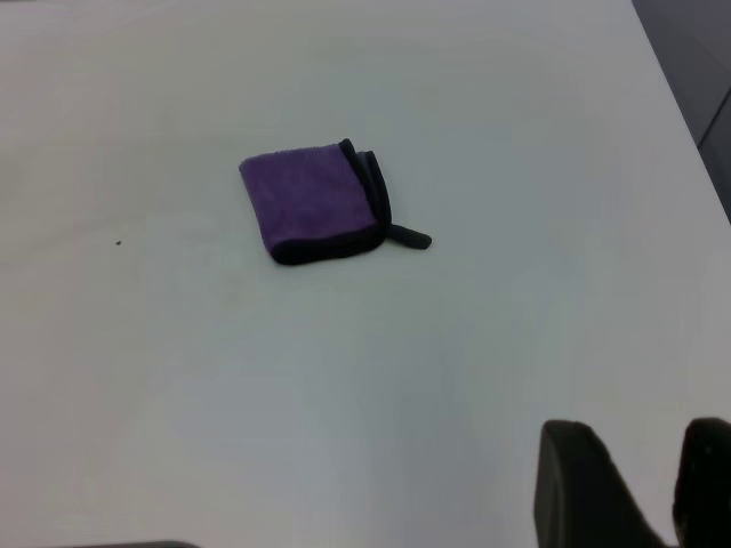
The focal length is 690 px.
The surface at x=227, y=477 lies at roughly 18.7 inches from the camera.
The z-distance from the camera to the surface at x=462, y=80 is 27.1 inches.
A straight line from the surface at x=387, y=295 to the surface at x=155, y=83 would be 12.9 inches long.
The image puts the surface at x=218, y=386 at a depth of 20.1 inches.
Depth-wise, of the surface at x=387, y=295 and the surface at x=352, y=140, the nearer is the surface at x=387, y=295.
The camera is separated from the surface at x=624, y=43 by 28.2 inches.
Between the surface at x=218, y=386 and the surface at x=352, y=140, the distance is 10.4 inches.
